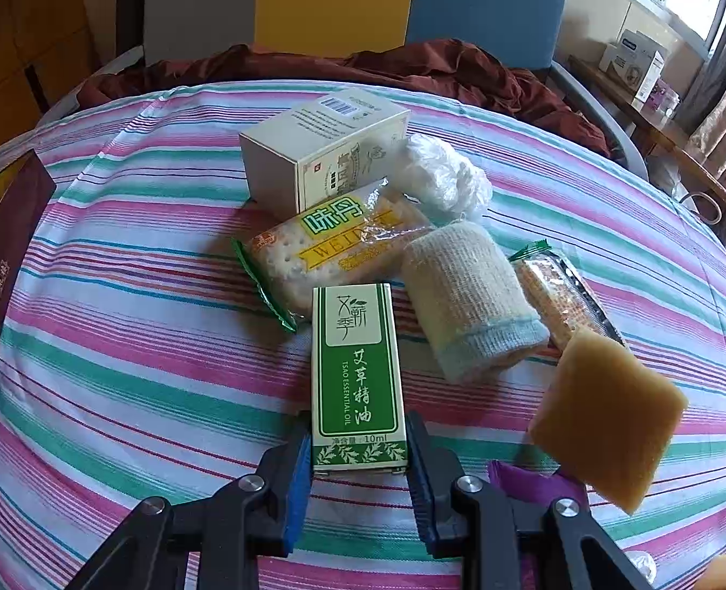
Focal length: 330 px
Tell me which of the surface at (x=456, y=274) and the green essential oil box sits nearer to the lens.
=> the green essential oil box
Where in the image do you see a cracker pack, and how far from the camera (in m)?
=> (x=323, y=246), 0.160 m
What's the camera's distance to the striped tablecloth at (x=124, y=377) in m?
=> 0.130 m
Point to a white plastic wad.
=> (x=447, y=176)
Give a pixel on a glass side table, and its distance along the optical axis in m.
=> not found
